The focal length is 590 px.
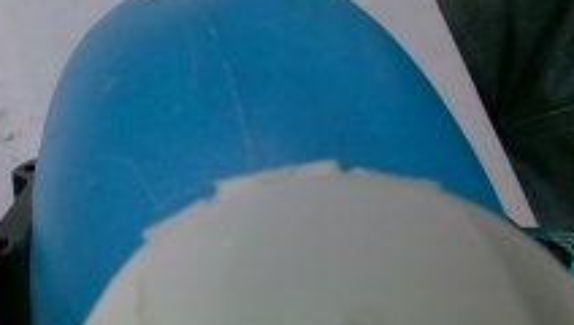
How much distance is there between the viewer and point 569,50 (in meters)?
0.348

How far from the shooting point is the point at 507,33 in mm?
354

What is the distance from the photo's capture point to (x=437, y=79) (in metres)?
0.253

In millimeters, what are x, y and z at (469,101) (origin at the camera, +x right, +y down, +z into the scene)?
(72, -24, 253)

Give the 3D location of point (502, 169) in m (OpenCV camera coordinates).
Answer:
(0.084, 0.003, 0.252)

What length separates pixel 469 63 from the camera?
1.170ft

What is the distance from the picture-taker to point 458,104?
25.3 cm

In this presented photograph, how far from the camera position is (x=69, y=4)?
23.7 cm

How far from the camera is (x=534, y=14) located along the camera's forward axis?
13.80 inches

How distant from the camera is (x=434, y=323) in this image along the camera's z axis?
6.7 cm

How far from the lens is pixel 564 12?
347 mm
